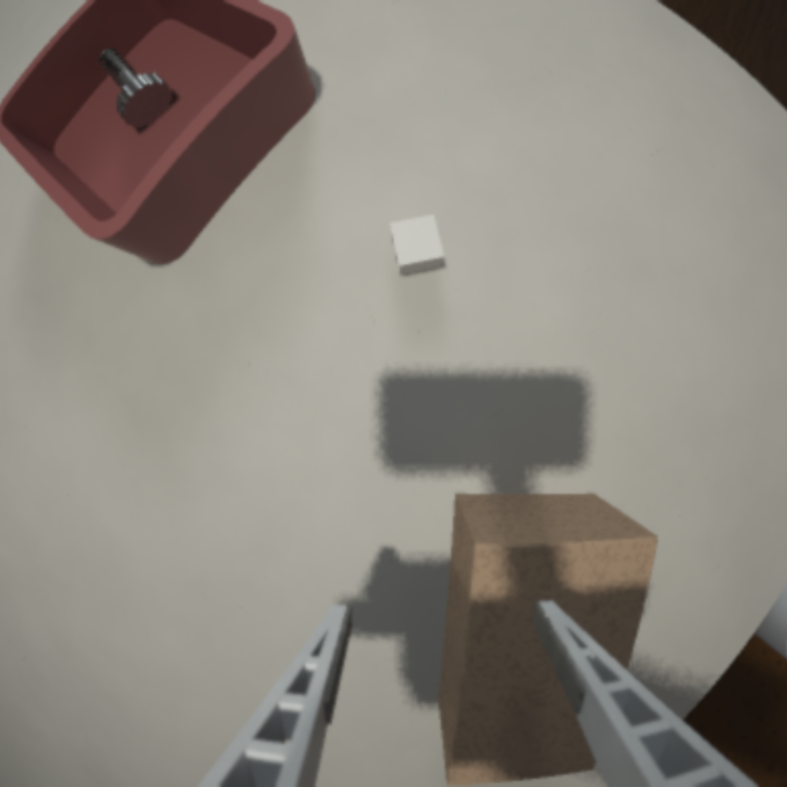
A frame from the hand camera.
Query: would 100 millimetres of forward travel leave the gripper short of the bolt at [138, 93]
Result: no
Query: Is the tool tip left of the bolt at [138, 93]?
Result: no
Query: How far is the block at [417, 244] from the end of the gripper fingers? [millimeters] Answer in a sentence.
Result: I'd put it at 136 millimetres.
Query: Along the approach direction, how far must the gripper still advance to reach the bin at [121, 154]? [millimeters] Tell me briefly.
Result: About 82 millimetres.
